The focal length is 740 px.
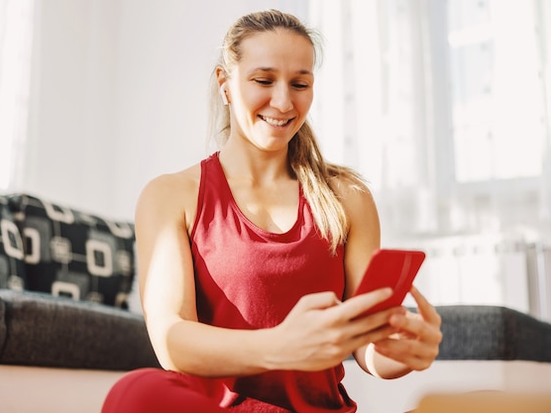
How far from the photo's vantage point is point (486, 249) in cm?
284

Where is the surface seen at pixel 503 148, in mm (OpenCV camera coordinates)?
(884, -226, 2861)

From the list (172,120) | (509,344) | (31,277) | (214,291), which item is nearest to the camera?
(214,291)

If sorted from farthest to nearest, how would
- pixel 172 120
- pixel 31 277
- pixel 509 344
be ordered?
pixel 172 120 → pixel 31 277 → pixel 509 344

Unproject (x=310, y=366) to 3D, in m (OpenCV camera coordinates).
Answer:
(0.04, 0.17, 0.80)

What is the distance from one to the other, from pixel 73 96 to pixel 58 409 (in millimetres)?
2197

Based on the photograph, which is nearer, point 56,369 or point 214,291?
point 214,291

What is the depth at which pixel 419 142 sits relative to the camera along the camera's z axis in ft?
9.90

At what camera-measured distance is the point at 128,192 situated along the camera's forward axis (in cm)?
396

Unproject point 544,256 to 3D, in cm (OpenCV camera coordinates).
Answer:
(101, 19, 277)

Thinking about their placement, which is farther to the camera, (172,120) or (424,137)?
(172,120)

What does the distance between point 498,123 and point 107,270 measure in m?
1.64

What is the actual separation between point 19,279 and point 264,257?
1.75m

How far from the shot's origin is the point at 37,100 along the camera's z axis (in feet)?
11.6

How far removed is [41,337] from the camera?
200cm

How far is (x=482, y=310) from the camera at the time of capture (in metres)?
2.03

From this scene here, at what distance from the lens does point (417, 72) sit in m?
3.07

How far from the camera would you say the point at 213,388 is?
101 centimetres

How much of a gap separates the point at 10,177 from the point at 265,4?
1466 mm

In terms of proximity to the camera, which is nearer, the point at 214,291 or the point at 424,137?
the point at 214,291

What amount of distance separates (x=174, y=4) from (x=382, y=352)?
3402mm

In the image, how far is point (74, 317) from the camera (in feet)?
6.94

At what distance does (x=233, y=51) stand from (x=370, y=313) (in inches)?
23.2
